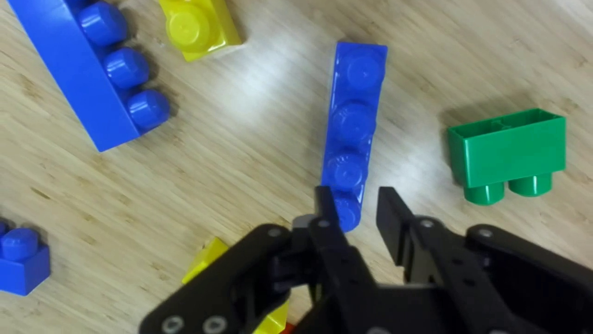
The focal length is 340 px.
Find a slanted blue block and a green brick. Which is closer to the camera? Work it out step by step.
Slanted blue block: pixel (361, 58), depth ≈ 19.5 cm
Green brick: pixel (507, 147), depth ≈ 22.7 cm
Comparison: 19.5 < 22.7
Closer: slanted blue block
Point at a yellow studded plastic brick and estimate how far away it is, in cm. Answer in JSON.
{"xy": [200, 26], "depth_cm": 19.7}
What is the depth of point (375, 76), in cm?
19.8
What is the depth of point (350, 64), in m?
0.20
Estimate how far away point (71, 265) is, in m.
0.34
